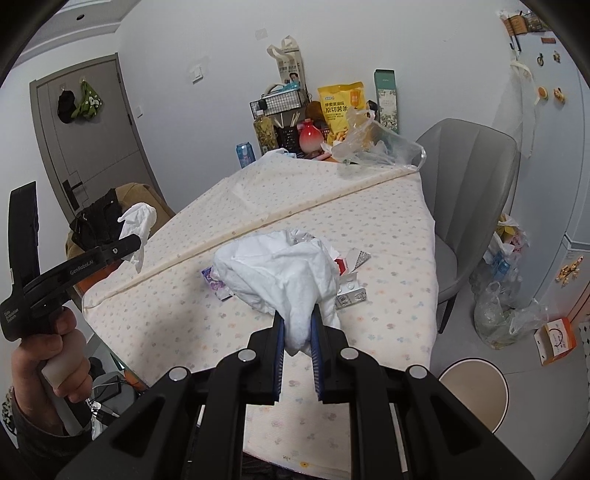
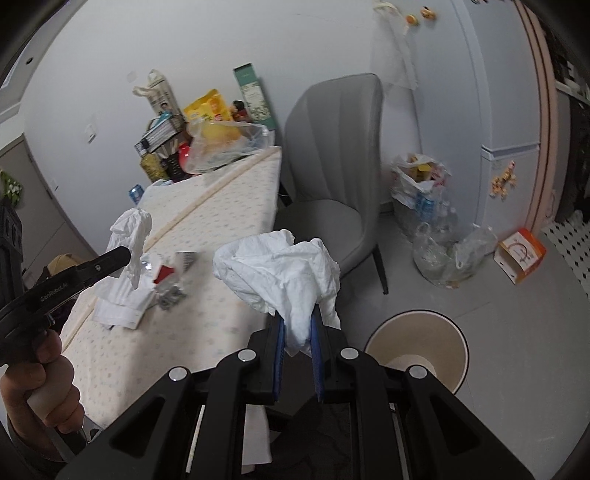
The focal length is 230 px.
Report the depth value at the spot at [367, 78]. Approx. 463 millimeters
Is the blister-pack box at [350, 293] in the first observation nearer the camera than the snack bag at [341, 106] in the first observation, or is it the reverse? The blister-pack box
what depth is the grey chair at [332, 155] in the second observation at Approx. 748 millimeters
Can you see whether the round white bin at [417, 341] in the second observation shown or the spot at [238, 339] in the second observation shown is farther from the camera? The round white bin at [417, 341] in the second observation shown
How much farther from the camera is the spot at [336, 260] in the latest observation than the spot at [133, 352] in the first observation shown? 375 millimeters
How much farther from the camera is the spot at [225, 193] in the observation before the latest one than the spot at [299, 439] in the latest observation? 433 millimeters
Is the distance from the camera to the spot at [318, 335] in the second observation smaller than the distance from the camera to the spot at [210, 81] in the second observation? Yes
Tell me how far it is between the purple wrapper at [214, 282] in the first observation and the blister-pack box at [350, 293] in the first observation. Approx. 200 millimeters
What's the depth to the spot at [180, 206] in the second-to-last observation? Approx. 1753 millimeters
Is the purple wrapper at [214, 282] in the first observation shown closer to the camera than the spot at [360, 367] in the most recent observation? No
